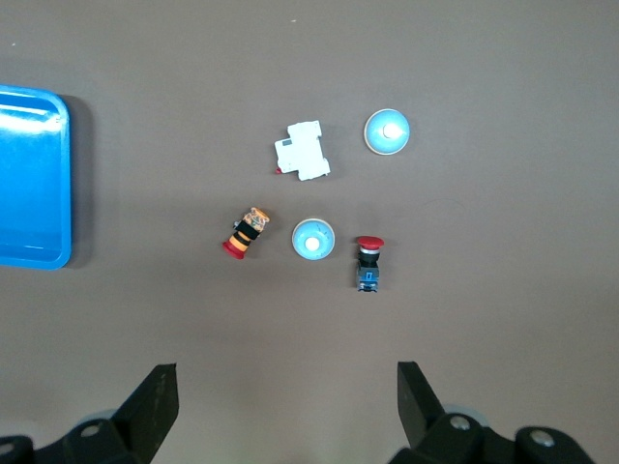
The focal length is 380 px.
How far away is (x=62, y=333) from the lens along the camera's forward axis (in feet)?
2.035

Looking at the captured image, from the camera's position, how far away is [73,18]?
52.7 cm

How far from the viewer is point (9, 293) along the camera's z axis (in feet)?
1.999

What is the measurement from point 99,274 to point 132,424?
1.848ft

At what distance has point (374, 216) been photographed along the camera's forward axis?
0.567 meters

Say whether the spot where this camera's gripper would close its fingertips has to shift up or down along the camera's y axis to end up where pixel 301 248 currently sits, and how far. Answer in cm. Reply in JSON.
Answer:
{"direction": "up", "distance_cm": 3.7}

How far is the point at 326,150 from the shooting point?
551mm

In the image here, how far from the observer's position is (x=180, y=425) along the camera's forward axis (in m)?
0.646

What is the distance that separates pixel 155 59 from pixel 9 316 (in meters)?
0.486

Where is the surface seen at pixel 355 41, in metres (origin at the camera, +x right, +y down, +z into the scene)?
(0.061, -0.270, 0.521)

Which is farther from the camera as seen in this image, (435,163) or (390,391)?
(390,391)

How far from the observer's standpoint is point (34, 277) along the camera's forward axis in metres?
0.603

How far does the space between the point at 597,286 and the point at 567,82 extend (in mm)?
311

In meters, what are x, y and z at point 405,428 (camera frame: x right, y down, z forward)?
(0.034, 0.070, 0.134)

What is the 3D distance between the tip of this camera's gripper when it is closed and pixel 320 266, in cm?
42.2

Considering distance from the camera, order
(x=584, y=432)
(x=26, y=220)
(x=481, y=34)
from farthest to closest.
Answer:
(x=584, y=432), (x=26, y=220), (x=481, y=34)

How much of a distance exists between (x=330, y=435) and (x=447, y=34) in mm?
655

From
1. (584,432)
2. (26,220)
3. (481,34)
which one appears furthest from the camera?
(584,432)

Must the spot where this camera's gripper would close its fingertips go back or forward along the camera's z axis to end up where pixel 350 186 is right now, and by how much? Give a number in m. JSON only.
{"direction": "forward", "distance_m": 0.396}

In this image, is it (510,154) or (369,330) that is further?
(369,330)

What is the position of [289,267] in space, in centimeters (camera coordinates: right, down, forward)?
(-3.4, 5.3, 58.7)

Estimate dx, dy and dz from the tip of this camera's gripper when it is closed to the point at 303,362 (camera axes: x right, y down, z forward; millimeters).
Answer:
(-3, 154, 452)

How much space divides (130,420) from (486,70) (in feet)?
1.914

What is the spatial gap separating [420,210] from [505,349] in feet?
0.887

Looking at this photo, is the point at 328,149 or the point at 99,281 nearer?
the point at 328,149

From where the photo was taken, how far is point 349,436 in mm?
638

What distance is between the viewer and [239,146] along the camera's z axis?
0.554 metres
